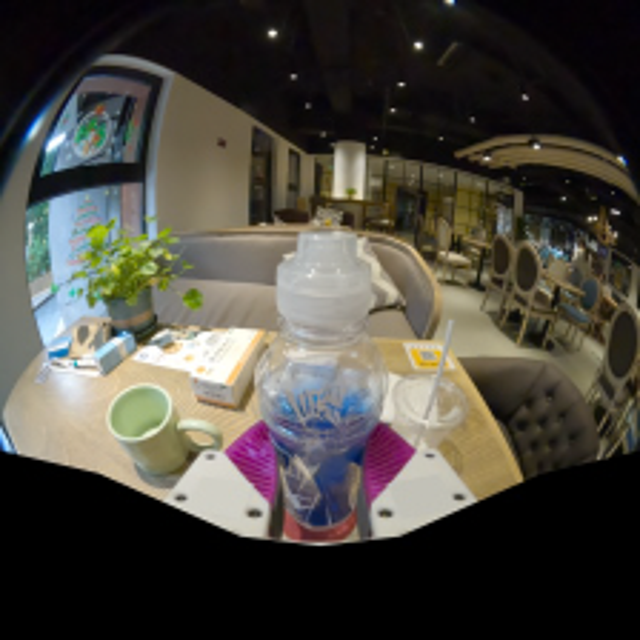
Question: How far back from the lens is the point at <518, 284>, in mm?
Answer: About 1891 millimetres.

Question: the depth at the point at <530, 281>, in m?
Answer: Maybe 1.698 metres.

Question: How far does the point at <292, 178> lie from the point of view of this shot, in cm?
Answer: Approximately 505.5 centimetres.

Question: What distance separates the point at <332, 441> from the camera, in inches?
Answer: About 3.4 inches.

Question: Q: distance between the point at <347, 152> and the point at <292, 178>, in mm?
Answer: They're about 1437 millimetres apart.

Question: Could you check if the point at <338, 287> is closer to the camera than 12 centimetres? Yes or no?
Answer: yes

